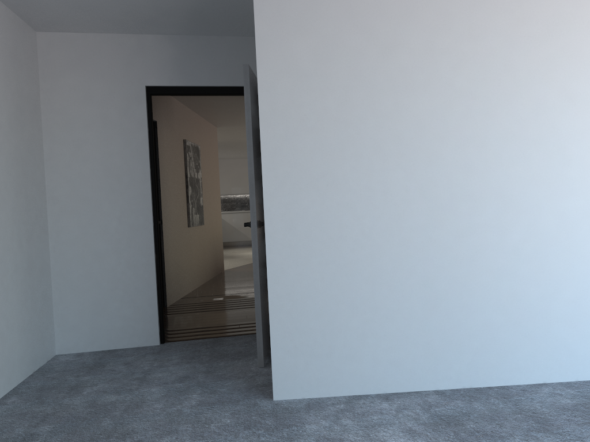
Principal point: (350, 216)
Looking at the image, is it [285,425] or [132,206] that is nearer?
[285,425]

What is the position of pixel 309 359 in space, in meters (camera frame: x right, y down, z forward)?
(-0.23, 0.80, 2.83)

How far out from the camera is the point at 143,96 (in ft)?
13.3

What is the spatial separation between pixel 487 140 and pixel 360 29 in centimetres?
94

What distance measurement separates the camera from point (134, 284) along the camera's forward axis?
160 inches

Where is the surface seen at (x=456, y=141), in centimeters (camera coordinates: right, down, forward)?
(59, -42, 284)

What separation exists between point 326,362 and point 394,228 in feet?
2.76

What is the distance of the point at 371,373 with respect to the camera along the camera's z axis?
2.85 m

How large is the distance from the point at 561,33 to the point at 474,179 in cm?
96

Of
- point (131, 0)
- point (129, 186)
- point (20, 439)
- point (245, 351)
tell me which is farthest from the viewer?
point (129, 186)

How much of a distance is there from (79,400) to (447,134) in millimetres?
2618

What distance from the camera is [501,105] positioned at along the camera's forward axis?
2.85m

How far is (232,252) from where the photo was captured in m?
12.3

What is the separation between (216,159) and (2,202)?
220 inches

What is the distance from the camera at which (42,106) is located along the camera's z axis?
3.90m

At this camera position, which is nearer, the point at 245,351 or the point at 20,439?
the point at 20,439

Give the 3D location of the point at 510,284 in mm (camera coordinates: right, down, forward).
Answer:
(904, 390, 2875)

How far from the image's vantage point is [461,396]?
275 cm

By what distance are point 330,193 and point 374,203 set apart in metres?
0.25

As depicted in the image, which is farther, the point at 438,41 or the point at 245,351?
the point at 245,351

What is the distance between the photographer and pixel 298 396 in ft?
9.28

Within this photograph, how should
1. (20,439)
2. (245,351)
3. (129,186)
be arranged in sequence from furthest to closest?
(129,186) > (245,351) > (20,439)

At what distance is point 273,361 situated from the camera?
282 centimetres
